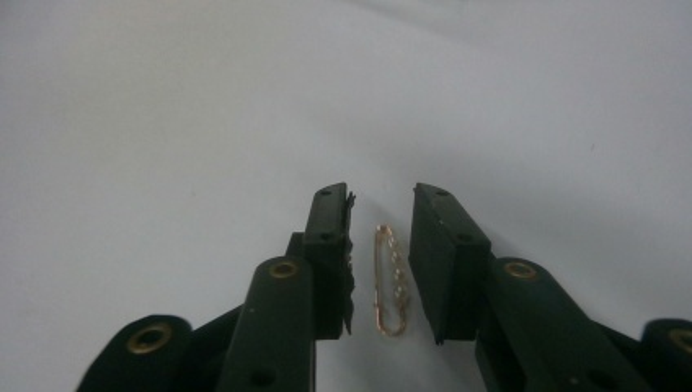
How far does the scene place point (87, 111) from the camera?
193mm

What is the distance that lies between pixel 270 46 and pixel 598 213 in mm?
170

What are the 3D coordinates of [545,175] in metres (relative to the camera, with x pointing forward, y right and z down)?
(0.131, 0.075, -0.007)

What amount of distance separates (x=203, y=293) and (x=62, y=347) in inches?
2.27

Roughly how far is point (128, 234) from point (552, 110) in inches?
7.31

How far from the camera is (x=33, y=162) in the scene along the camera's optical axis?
0.597 ft

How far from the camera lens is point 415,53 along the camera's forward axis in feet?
0.563

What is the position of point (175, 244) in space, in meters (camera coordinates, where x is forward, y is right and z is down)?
(0.146, -0.070, 0.020)

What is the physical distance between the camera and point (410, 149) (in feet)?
0.483

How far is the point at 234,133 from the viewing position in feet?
0.551

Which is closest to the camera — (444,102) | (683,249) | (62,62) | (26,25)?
(683,249)

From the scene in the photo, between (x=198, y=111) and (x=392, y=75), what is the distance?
0.098m

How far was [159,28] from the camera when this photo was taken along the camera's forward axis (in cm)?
21.7

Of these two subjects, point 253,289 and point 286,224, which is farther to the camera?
point 286,224

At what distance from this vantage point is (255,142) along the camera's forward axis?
0.163 m

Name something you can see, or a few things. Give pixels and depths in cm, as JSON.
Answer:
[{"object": "white table", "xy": [164, 123], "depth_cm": 17.9}, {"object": "gold pin", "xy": [389, 281], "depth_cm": 12.4}]

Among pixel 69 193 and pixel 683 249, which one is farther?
pixel 69 193

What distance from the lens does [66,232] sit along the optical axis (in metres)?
0.158
